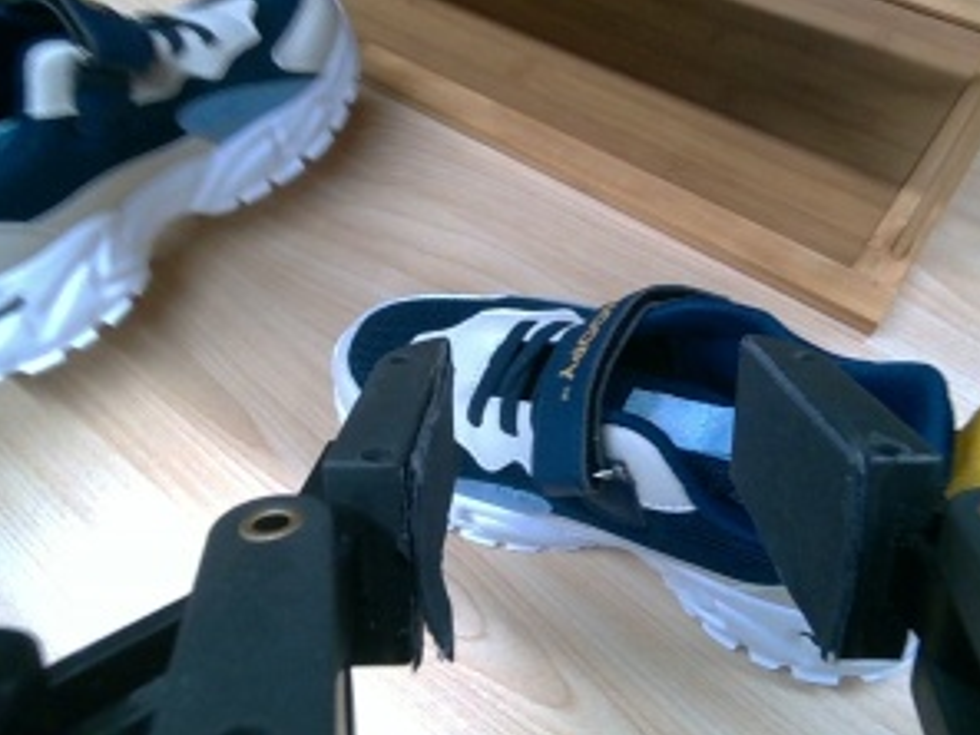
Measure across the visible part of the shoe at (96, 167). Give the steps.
Actual span ~ 11.5 cm
Opposite edges: (86, 0), (107, 324)
Apparent span = sqrt((107 - 86)**2 + (324 - 0)**2) = 325 px
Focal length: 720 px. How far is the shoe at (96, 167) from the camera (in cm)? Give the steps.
Depth = focal length * actual span / apparent span = 720 * 11.5 / 325 = 25.5 cm
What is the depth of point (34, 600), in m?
0.269
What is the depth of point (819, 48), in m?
0.387
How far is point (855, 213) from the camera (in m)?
0.329
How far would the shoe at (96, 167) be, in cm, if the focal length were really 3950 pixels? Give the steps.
Depth = focal length * actual span / apparent span = 3950 * 11.5 / 325 = 139.8 cm
